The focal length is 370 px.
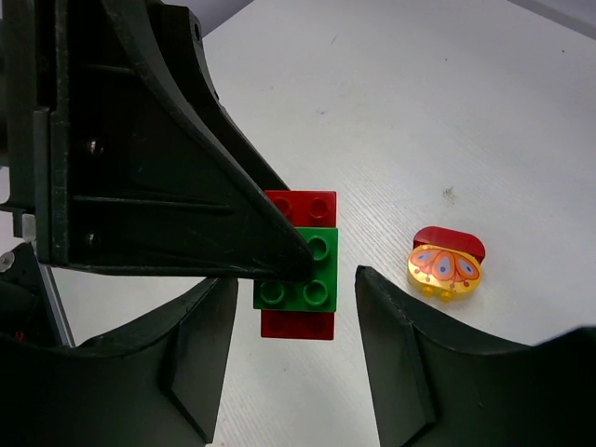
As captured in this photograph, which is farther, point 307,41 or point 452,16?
point 307,41

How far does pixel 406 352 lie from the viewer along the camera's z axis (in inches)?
3.06

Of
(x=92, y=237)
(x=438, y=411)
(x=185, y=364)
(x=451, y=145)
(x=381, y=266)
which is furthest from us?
(x=451, y=145)

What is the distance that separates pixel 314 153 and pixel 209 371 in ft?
1.225

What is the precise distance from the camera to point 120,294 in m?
0.438

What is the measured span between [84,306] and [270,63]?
1.364 feet

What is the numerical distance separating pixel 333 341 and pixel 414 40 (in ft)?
1.318

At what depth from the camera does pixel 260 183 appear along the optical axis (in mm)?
174

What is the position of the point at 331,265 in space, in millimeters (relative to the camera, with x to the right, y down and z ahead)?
(13, 16, 137)

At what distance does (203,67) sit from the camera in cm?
17.1

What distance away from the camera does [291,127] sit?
1.572ft

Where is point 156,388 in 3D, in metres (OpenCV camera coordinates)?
(-0.026, 0.031, 0.068)

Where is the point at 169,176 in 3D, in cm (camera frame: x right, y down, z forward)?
(-3.9, -1.4, 11.5)

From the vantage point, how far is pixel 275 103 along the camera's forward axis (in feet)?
1.652

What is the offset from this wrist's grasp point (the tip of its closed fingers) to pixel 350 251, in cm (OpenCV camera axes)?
(5.9, 1.1, 23.7)

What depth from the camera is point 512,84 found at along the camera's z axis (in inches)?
16.55

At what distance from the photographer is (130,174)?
115 mm

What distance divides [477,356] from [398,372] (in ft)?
0.137

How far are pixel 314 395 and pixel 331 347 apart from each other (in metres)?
0.045

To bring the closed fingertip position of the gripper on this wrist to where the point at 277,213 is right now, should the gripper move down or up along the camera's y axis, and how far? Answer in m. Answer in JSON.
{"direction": "up", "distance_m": 0.023}

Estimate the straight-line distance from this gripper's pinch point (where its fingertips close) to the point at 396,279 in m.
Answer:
0.238

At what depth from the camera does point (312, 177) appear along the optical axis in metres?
0.437

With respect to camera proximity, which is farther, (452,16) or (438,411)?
(452,16)

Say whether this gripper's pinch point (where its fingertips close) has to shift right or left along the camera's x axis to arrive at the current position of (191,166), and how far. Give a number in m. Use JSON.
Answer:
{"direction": "left", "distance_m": 0.032}

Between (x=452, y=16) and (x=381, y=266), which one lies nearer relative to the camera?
(x=381, y=266)

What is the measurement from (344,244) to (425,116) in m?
0.185

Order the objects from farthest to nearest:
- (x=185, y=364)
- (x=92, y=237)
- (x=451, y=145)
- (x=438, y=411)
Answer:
(x=451, y=145) > (x=92, y=237) > (x=185, y=364) > (x=438, y=411)
